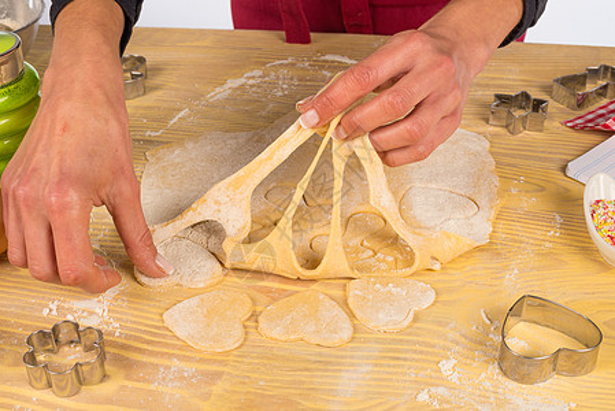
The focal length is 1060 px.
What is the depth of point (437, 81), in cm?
79.8
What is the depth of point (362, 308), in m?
0.782
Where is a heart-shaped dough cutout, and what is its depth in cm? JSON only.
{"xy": [307, 319], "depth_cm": 77.2}
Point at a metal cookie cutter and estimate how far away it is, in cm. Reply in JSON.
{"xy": [560, 355], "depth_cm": 72.2}
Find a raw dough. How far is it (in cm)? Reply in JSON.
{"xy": [323, 203], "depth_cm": 89.2}
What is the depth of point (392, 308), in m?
0.780
